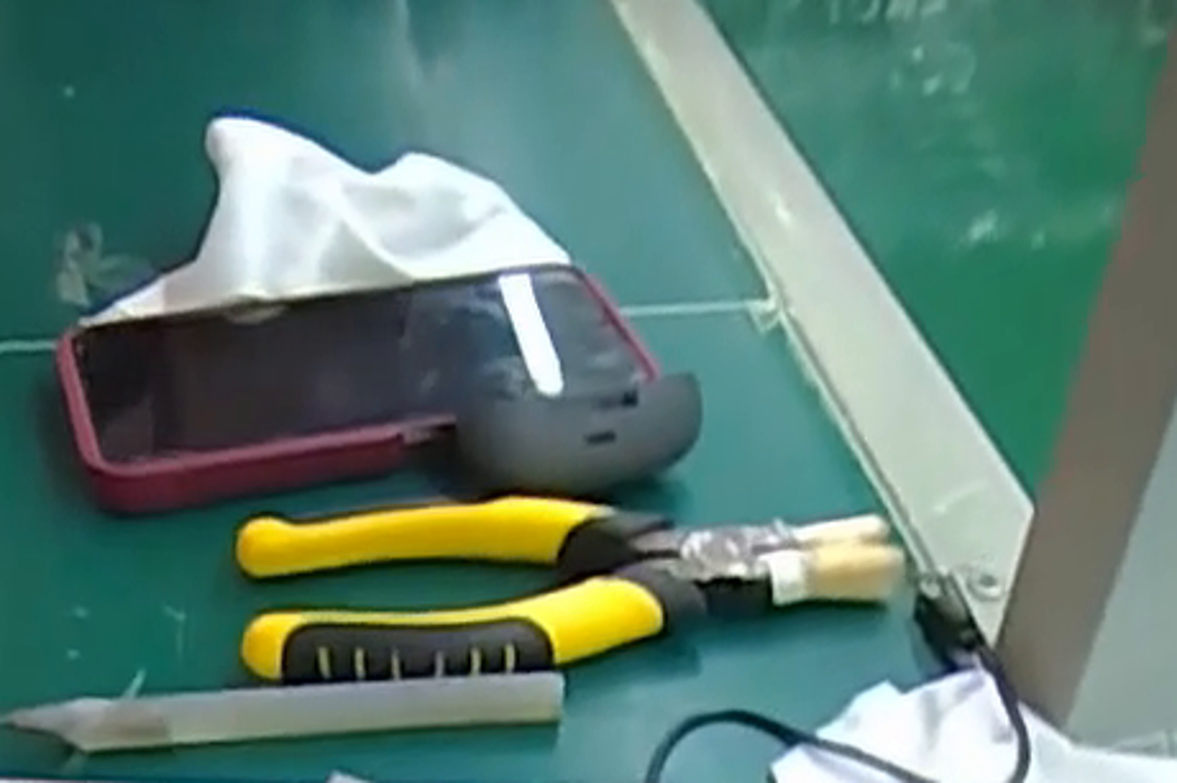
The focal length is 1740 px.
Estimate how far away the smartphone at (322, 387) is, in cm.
50.5
